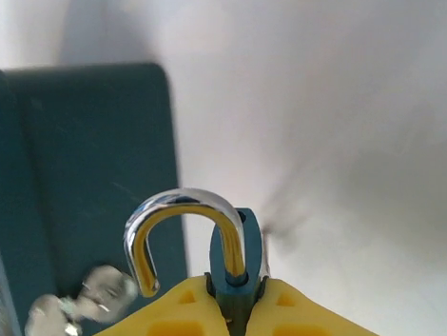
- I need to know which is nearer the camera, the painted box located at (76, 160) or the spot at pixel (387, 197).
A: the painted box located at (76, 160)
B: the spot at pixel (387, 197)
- B
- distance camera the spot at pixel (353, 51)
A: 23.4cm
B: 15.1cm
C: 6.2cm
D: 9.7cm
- D
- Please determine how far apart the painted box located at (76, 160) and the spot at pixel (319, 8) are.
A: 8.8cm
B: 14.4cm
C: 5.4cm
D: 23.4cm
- A
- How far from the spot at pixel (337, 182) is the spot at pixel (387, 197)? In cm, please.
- 1.5cm
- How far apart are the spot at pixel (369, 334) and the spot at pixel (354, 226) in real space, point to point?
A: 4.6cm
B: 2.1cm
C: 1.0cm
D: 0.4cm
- A
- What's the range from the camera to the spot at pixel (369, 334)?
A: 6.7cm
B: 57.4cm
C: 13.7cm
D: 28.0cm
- A
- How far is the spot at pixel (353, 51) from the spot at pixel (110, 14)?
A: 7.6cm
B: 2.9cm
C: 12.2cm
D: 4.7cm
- C
